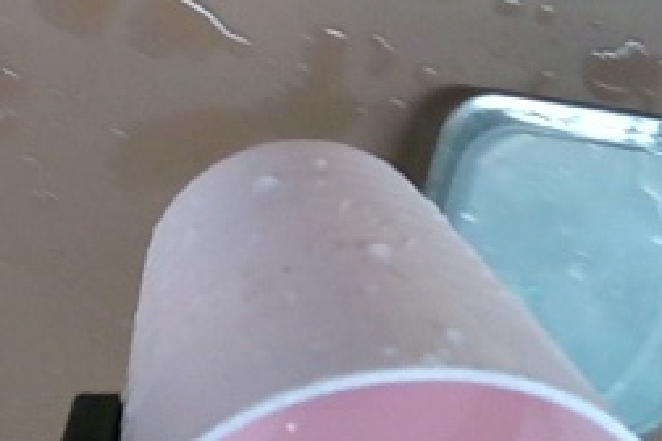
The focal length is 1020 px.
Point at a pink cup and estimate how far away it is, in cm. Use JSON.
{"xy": [337, 374], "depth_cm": 11.6}
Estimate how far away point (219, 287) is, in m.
0.150
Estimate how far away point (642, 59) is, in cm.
45.0
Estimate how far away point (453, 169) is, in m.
0.421
